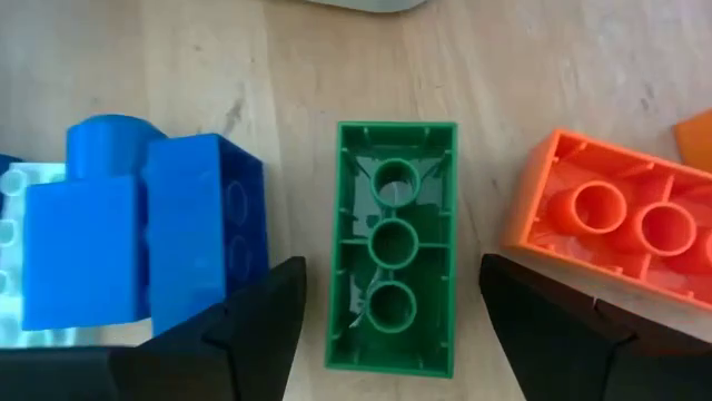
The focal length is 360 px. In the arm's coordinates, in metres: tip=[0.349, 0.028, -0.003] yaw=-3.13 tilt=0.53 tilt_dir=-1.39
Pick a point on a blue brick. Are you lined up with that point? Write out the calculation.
Blue brick: pixel (85, 282)
Going straight down, the gripper lands at: (392, 266)
Error right in the image ≈ -0.076 m
Error up in the image ≈ -0.003 m
Image right, in the arm's axes = (cos(yaw), sin(yaw)) = (cos(-3.13), sin(-3.13)) = (-1.000, -0.012)
Image up, in the arm's axes = (-sin(yaw), cos(yaw)) = (0.012, -1.000)
Move = error right * image right + error up * image up = -0.076 * (-1.000, -0.012) + (-0.003) * (0.012, -1.000) = (0.076, 0.004) m
Target = tip + move = (0.349, 0.028) + (0.076, 0.004) = (0.425, 0.032) m
Length of the move = sqrt(0.076^2 + 0.004^2) = 0.076 m
Lined up (within 0.02 m)? 0.076 >= 0.02, so no
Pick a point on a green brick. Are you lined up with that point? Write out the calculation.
Green brick: pixel (392, 296)
Going straight down, the gripper lands at: (392, 266)
Error right in the image ≈ 0.000 m
Error up in the image ≈ -0.007 m
Image right, in the arm's axes = (cos(yaw), sin(yaw)) = (cos(-3.13), sin(-3.13)) = (-1.000, -0.012)
Image up, in the arm's axes = (-sin(yaw), cos(yaw)) = (0.012, -1.000)
Move = error right * image right + error up * image up = 0.000 * (-1.000, -0.012) + (-0.007) * (0.012, -1.000) = (0.000, 0.007) m
Target = tip + move = (0.349, 0.028) + (0.000, 0.007) = (0.349, 0.035) m
Length of the move = sqrt(0.000^2 + 0.007^2) = 0.007 m
Lined up (within 0.02 m)? 0.007 < 0.02, so yes
